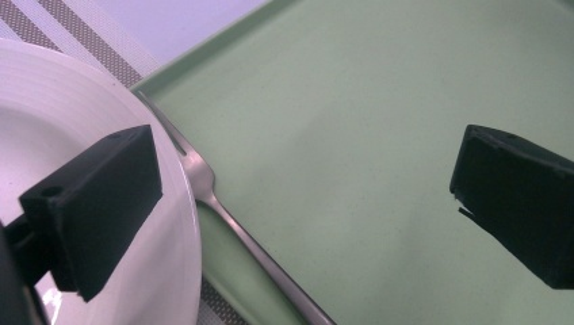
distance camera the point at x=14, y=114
about 132 mm
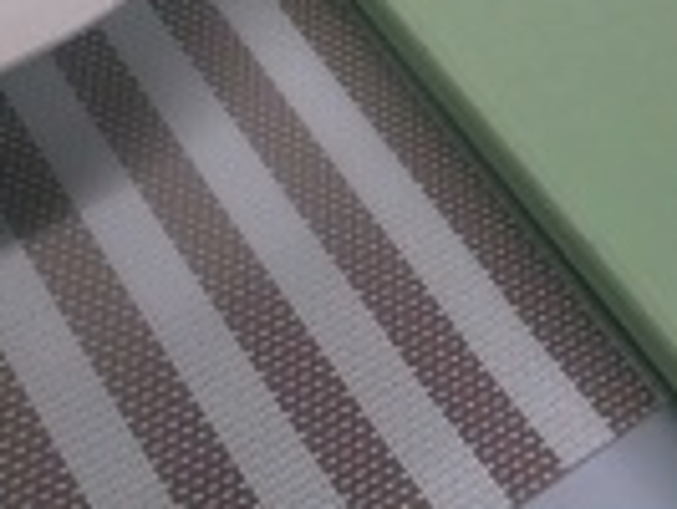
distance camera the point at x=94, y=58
about 201 mm
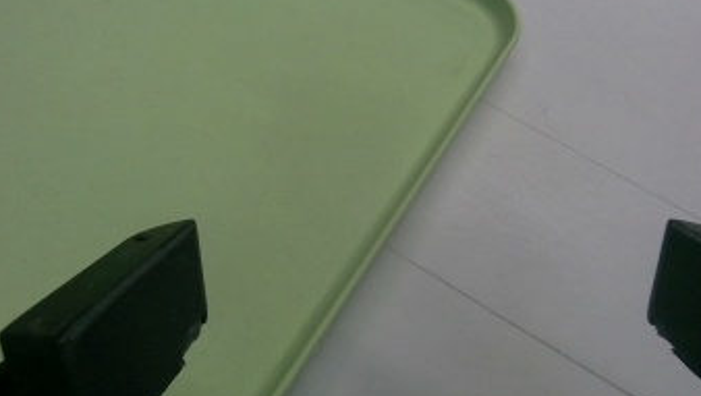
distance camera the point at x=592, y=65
about 232 mm
